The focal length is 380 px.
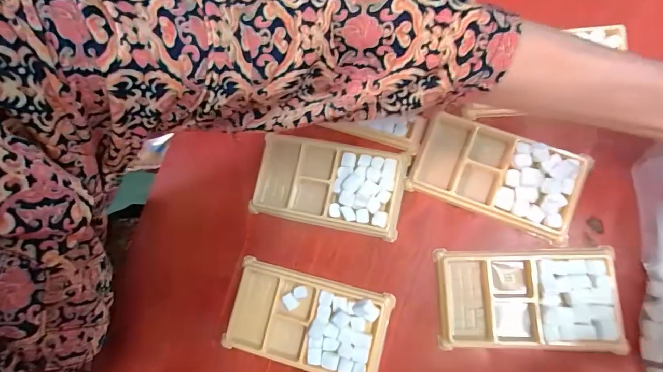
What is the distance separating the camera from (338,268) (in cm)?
33.8

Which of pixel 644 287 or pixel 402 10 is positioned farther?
pixel 644 287

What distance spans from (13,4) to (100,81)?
0.131 feet

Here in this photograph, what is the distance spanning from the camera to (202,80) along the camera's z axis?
0.195 meters

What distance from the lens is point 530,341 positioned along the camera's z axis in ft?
0.967

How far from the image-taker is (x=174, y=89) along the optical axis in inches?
7.64

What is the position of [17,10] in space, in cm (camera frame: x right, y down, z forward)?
(-12.8, -7.2, 15.4)

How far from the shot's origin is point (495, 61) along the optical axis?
7.92 inches

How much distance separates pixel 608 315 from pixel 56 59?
15.27 inches

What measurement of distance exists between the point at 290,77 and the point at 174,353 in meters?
0.283

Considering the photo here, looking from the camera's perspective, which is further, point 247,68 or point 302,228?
point 302,228

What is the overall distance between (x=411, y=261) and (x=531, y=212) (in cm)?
10.7

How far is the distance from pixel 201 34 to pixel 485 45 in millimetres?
145

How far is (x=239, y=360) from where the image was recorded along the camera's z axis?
33.5 cm

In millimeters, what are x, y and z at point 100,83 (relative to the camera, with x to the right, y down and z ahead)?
(-109, -49, 180)

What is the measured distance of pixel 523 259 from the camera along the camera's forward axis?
0.304 metres

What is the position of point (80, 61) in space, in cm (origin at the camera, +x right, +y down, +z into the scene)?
(-11.3, -5.6, 17.1)

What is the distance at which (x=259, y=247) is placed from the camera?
1.156ft

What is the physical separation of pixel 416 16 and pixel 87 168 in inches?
8.09

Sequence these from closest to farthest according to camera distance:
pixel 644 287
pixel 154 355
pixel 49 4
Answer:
pixel 49 4, pixel 644 287, pixel 154 355

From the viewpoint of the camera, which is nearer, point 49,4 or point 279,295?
point 49,4

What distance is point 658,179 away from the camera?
27.6 cm

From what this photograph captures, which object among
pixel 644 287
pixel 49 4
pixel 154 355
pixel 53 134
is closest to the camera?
pixel 49 4
